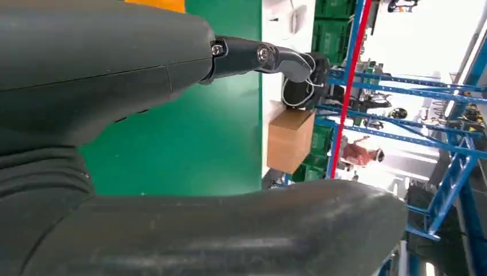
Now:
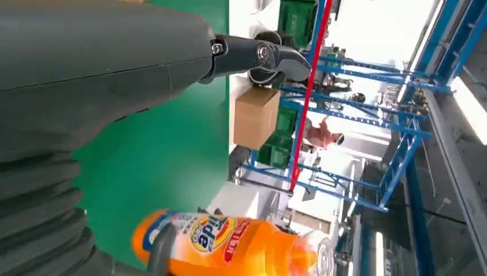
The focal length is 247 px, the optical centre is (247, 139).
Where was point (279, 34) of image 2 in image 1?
[312, 56]
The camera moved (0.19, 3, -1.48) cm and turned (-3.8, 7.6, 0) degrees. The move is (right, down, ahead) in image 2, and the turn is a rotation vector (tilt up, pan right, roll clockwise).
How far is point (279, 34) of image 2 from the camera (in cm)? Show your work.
Match in image 1: (312, 56)
Lens distortion: small
Corrected for the turn = (312, 56) rotated by (3.8, -7.6, 0) degrees = (279, 40)
Parallax in y = 40 - 34 = 6 px, too small to triangulate
Depth ≈ 103.2 cm
